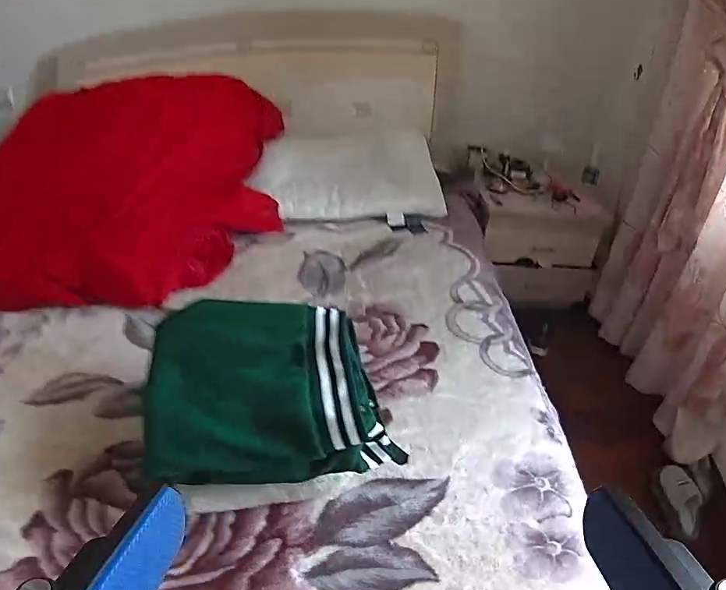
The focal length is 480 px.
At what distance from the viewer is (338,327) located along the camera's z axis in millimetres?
847

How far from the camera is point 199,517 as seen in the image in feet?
2.563

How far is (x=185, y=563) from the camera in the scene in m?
0.708

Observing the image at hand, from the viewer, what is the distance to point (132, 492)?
0.734 metres

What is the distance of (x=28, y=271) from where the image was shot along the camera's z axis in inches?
42.12

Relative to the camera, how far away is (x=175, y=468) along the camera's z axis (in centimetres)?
69.3
